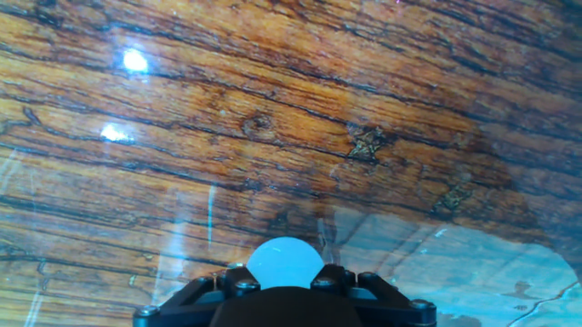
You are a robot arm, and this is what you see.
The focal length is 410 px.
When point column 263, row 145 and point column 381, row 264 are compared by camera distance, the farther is point column 381, row 264.
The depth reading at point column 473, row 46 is 7.2 inches.
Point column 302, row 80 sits 7.4 inches from the camera.
